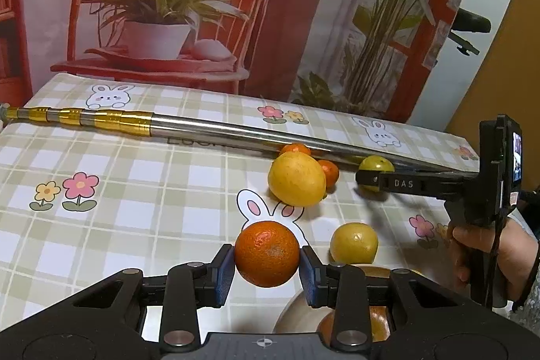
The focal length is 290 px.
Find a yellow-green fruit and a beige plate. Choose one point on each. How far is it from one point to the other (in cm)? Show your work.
Yellow-green fruit: pixel (295, 177), depth ≈ 29.0 cm
Beige plate: pixel (298, 317), depth ≈ 21.3 cm
Offset across the image ≈ 11.1 cm
Depth offset = 29.0 - 21.3 = 7.7 cm
Total distance = √(offset across the image² + depth offset²) = √(11.1² + 7.7²) = 13.5 cm
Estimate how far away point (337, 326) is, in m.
0.07
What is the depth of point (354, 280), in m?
0.09
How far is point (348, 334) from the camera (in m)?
0.06
